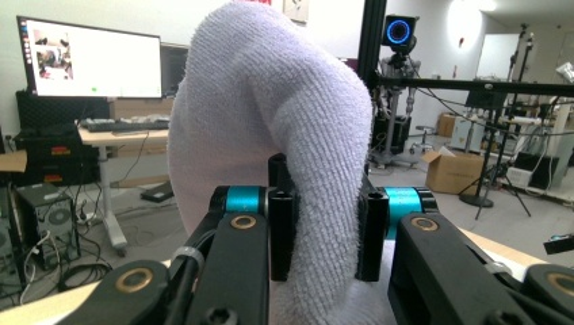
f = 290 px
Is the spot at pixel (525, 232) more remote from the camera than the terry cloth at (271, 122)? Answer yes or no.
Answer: yes
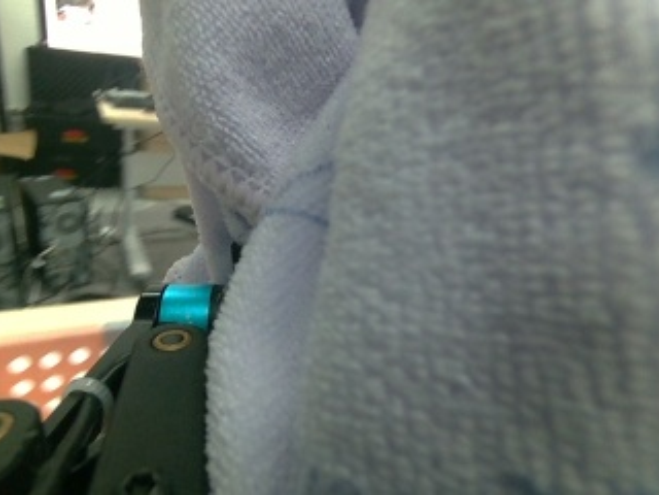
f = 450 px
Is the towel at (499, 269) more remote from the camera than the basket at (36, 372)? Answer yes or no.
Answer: no
